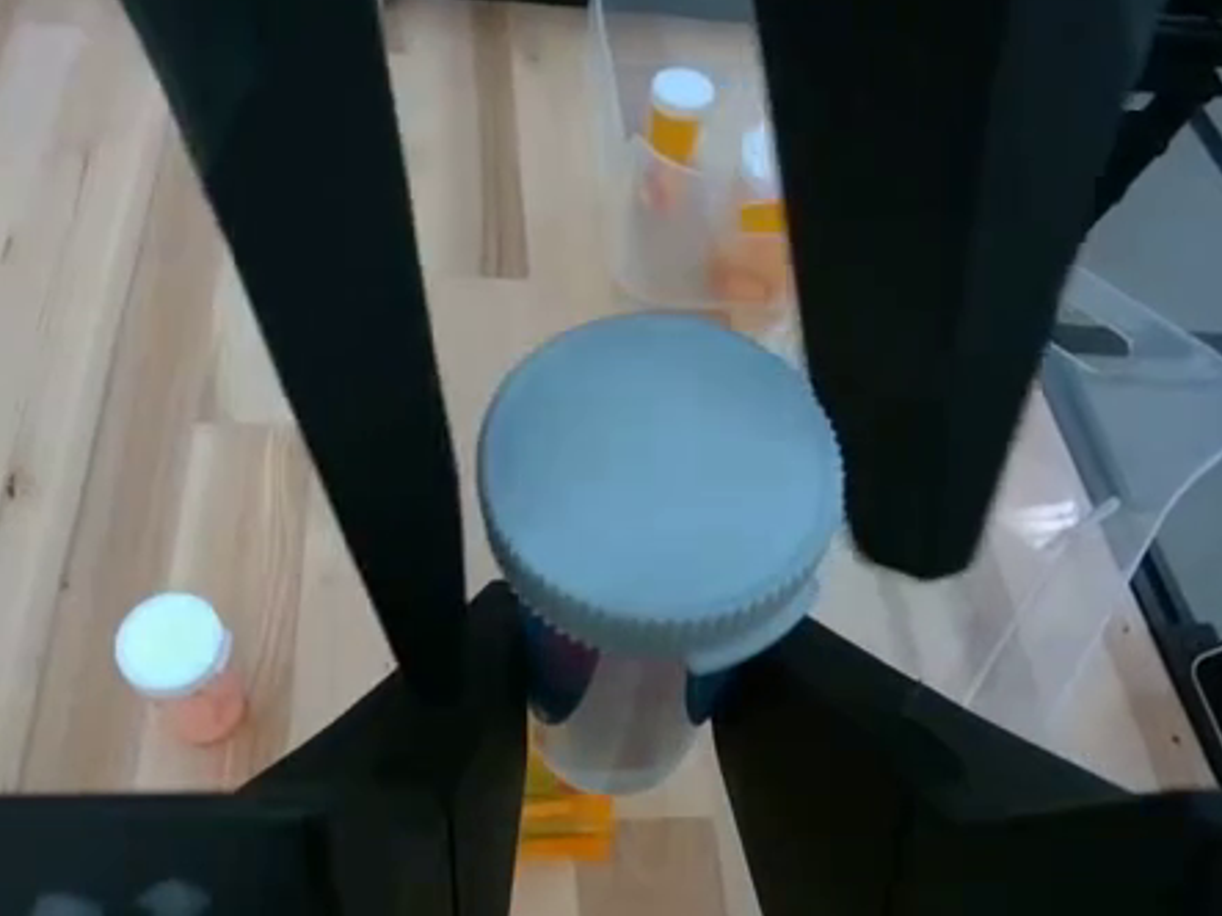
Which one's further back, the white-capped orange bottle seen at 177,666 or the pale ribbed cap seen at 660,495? the white-capped orange bottle
